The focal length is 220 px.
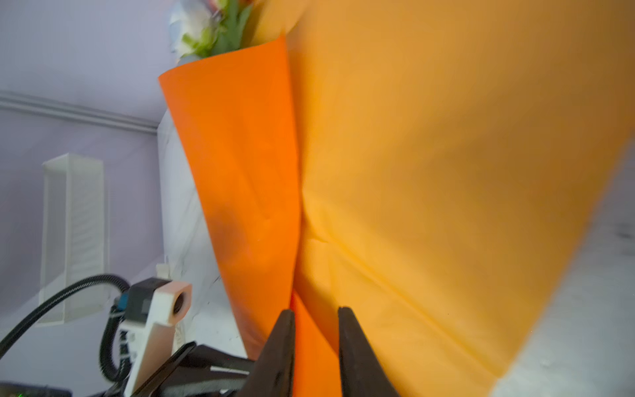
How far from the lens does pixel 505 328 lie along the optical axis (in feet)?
0.39

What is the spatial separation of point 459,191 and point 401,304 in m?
0.08

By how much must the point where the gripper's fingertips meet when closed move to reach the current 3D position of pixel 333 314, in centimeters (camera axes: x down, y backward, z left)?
(5.4, -11.1, -2.0)

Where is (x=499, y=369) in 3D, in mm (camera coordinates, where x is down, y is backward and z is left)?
(91, -122, -102)

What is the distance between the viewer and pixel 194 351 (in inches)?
8.99

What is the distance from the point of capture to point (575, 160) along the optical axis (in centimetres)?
10.4

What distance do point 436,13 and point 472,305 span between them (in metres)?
0.17

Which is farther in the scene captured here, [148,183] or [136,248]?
[148,183]

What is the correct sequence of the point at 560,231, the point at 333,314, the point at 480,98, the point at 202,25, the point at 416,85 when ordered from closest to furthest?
the point at 560,231 → the point at 480,98 → the point at 416,85 → the point at 333,314 → the point at 202,25

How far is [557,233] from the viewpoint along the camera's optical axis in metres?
0.11

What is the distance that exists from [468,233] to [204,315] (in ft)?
1.57

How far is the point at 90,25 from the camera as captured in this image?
0.42 m

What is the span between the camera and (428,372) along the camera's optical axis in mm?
146

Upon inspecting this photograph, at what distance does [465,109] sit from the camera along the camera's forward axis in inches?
5.34

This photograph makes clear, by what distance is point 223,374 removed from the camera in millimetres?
201

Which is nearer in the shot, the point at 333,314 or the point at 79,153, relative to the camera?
the point at 333,314

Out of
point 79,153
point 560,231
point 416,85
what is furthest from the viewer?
point 79,153

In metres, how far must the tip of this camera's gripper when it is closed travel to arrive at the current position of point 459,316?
0.10

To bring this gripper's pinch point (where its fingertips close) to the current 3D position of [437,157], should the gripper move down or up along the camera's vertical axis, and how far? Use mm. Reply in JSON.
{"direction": "up", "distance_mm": 72}

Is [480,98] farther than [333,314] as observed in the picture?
No

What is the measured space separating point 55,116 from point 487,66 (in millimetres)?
907

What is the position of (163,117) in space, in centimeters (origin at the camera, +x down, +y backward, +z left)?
(-22.0, -69.2, 46.6)

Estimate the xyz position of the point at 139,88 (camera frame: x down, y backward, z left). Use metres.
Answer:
(-0.259, -0.586, 0.460)

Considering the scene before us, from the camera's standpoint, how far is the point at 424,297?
0.15 m

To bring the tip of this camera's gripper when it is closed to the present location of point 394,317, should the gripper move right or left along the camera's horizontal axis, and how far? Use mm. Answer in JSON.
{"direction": "right", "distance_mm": 60}

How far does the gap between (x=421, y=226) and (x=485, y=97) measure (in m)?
0.08

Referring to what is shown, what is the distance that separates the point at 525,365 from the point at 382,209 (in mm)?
109
